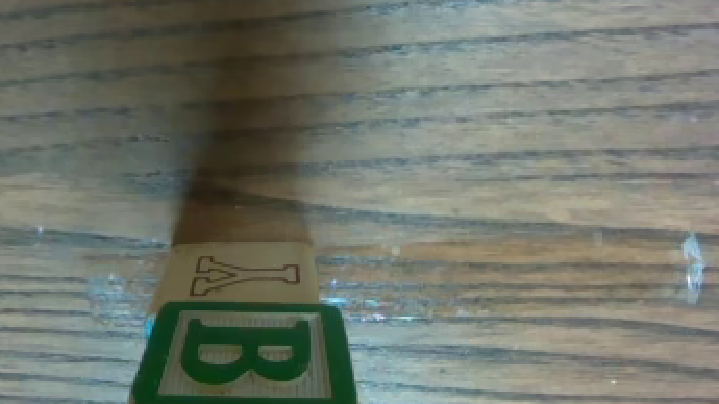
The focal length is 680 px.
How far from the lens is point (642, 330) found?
0.159 meters

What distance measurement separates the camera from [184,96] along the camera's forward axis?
0.128 meters

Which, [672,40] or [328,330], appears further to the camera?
[672,40]

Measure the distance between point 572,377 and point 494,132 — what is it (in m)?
0.062

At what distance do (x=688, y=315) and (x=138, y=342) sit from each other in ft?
0.397

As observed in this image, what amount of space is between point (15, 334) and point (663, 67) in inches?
5.69

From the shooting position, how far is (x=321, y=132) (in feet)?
0.440

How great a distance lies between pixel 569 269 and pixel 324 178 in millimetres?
57

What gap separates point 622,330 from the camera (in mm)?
158

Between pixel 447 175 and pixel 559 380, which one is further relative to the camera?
pixel 559 380

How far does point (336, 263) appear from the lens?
144mm

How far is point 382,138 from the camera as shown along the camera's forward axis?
13.6cm

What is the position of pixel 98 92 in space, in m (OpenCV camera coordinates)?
(-0.051, -0.021, 0.126)

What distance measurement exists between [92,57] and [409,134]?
6.3 centimetres

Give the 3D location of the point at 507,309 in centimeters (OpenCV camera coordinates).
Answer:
(3.1, 2.3, 15.3)

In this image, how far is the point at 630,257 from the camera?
0.152 meters

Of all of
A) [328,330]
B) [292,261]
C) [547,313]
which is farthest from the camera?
[547,313]

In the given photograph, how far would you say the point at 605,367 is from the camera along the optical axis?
0.528 feet

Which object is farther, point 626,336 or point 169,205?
point 626,336

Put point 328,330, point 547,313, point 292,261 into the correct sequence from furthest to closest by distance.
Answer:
point 547,313 > point 292,261 > point 328,330

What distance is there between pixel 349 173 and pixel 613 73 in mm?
54

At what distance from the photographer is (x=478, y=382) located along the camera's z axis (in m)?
0.158

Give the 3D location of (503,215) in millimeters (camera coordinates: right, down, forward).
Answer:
(29, 3, 145)
